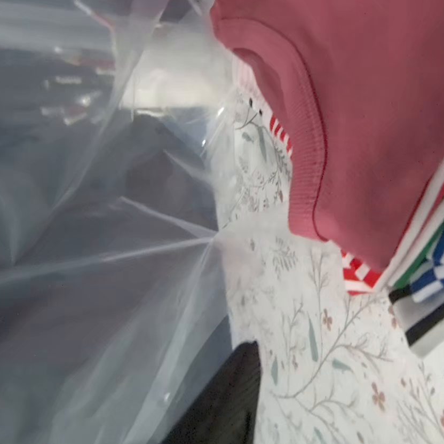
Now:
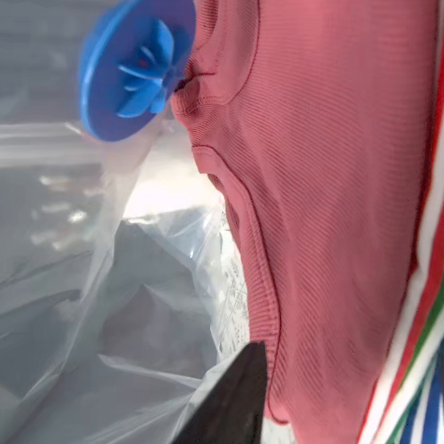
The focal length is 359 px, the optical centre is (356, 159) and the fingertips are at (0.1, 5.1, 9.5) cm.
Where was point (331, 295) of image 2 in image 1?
[390, 106]
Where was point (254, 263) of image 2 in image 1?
[300, 102]
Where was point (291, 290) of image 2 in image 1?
[339, 122]
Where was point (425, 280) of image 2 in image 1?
out of view
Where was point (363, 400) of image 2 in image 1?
[415, 196]
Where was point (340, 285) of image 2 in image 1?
[403, 91]
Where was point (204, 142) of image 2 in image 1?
[234, 14]
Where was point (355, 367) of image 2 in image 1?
[416, 162]
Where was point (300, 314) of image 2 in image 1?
[349, 139]
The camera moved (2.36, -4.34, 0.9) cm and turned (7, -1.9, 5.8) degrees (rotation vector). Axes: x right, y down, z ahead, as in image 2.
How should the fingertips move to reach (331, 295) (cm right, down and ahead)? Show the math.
Match in image 1: (390, 106)
Lens distortion: small, but non-square pixels can throw off triangulation
Depth: about 12.1 cm
Right of the camera: about -0.9 cm
Down from the camera: about 4.3 cm
Offset = (right, down, depth) - fingertips = (-0.9, 4.3, 12.1) - (0.1, 5.1, 9.5) = (-1.0, -0.8, 2.6) cm
Would the fingertips close on that exact spot? no
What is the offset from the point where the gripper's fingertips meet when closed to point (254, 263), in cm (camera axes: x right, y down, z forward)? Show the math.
Match in image 1: (300, 102)
Lens distortion: small, but non-square pixels can throw off triangulation
Depth: about 15.7 cm
Right of the camera: about -4.5 cm
Down from the camera: about 4.2 cm
Offset = (right, down, depth) - fingertips = (-4.5, 4.2, 15.7) - (0.1, 5.1, 9.5) = (-4.6, -0.9, 6.2) cm
Would the fingertips close on that exact spot? no
